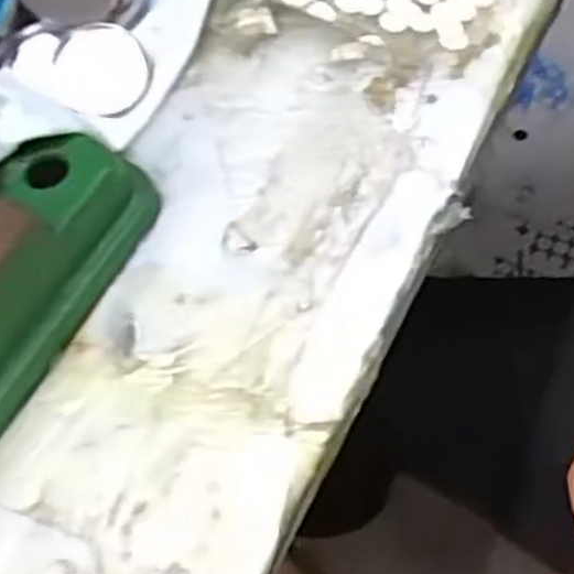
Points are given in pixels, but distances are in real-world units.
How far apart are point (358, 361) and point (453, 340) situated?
0.870 feet

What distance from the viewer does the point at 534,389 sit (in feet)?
1.648

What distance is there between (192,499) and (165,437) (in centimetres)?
2.0

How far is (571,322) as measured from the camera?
50.1 centimetres

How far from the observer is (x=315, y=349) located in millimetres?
260

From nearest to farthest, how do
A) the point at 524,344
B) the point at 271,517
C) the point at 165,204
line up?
the point at 271,517 → the point at 165,204 → the point at 524,344

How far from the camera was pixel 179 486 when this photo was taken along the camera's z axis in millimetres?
242

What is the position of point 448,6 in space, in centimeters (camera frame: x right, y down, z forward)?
(5.7, -9.9, 30.5)

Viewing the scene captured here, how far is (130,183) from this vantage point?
0.928 feet

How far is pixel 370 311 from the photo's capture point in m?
0.264

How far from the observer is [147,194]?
0.289 metres

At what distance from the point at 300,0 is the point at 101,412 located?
15.4cm

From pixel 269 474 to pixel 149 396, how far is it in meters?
0.042

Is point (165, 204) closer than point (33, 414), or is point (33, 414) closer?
point (33, 414)

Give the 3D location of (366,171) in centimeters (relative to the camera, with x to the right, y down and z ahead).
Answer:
(2.7, -3.8, 28.7)

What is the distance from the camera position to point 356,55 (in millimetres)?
303

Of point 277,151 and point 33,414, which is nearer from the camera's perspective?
point 33,414

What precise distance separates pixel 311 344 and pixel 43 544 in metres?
0.089

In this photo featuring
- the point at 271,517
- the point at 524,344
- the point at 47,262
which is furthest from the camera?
the point at 524,344

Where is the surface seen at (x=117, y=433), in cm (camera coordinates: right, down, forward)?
(-4.6, 4.1, 25.1)

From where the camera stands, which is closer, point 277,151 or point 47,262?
point 47,262

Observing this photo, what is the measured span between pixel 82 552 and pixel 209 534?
0.033 metres

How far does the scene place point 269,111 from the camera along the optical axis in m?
0.302
